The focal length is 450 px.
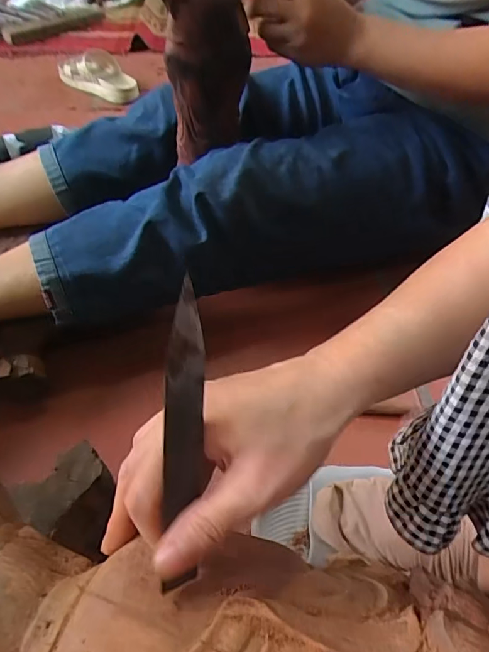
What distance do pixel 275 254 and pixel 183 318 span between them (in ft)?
1.137

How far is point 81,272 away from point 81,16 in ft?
3.640

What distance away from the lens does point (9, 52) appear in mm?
1125

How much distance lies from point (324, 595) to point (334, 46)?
0.504m

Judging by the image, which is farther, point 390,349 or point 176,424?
point 390,349

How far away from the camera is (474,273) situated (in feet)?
0.875

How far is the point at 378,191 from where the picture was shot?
53.8 cm

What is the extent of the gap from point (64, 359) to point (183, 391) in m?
0.375

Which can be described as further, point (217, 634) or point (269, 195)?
point (269, 195)

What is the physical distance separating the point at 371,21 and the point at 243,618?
565 millimetres

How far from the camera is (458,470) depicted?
0.810 ft

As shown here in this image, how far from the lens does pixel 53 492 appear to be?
0.337 meters

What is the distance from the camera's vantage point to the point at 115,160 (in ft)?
1.880

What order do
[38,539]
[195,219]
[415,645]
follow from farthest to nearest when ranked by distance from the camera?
[195,219]
[38,539]
[415,645]

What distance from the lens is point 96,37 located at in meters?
1.216

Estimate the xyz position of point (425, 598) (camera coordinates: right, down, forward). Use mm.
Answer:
(103, 154, 255)

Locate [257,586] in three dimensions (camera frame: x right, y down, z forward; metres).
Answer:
(0.007, 0.134, 0.231)

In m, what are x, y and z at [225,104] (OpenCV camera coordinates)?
(-0.021, -0.250, 0.509)

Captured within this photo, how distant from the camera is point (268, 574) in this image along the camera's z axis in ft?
0.787

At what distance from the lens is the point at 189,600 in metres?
0.219

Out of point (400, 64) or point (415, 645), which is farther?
point (400, 64)

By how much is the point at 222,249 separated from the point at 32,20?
1244 millimetres

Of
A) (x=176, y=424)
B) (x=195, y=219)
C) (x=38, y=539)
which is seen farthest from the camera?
(x=195, y=219)
